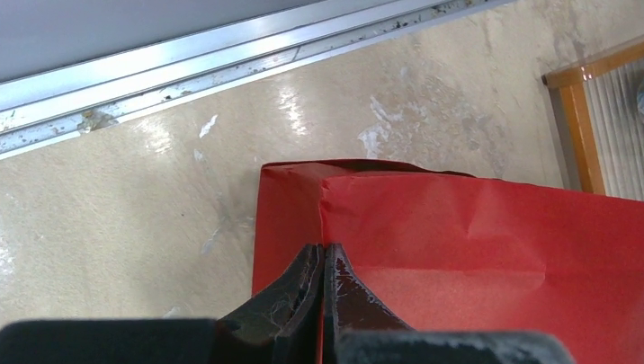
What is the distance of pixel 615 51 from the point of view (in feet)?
0.905

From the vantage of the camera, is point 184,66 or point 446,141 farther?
point 446,141

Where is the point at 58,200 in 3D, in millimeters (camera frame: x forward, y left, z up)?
(196, 129, -9)

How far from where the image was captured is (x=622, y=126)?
0.311 m

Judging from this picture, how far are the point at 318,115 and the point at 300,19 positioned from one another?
0.239 feet

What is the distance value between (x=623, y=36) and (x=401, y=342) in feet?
1.390

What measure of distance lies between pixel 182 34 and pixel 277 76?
71mm

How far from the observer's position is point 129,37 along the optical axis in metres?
0.231

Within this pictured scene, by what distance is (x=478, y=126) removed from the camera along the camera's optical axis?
0.278 metres

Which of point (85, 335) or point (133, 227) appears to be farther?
point (133, 227)

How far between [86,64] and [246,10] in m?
0.099

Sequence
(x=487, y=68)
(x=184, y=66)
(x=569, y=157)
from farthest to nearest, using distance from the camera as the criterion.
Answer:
(x=569, y=157) > (x=487, y=68) > (x=184, y=66)

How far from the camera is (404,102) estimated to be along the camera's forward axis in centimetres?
25.7

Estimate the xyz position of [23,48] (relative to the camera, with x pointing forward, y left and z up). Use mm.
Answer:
(207, 152, 69)

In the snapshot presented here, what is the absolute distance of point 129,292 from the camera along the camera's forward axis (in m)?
0.207

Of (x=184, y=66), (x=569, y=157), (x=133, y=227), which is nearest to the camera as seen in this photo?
(x=133, y=227)

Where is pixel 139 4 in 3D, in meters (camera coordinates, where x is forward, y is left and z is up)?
(0.224, 0.102, 0.100)

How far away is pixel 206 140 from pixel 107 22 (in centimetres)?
8.5

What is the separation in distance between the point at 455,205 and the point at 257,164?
0.370ft

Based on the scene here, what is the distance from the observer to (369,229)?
16.3cm

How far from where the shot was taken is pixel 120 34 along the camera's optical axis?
22.7 cm

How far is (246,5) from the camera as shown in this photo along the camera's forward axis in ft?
0.822
